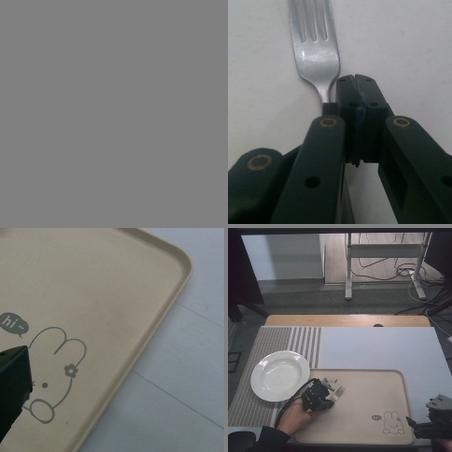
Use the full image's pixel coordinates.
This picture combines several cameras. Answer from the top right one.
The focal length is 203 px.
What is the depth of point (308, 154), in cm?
6.3
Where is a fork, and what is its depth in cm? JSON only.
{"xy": [317, 56], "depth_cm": 11.0}
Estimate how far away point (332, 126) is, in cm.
7.7
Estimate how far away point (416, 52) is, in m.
0.12
